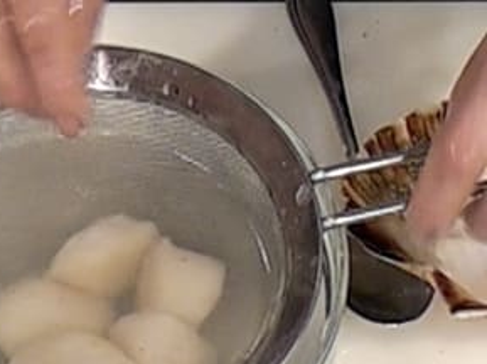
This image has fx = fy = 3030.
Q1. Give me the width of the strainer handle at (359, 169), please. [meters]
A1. ~0.024m

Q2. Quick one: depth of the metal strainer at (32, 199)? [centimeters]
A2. ~117.8cm

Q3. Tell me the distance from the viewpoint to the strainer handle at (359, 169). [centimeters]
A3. ~110.4cm

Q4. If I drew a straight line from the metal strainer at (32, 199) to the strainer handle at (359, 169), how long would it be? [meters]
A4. ~0.142m

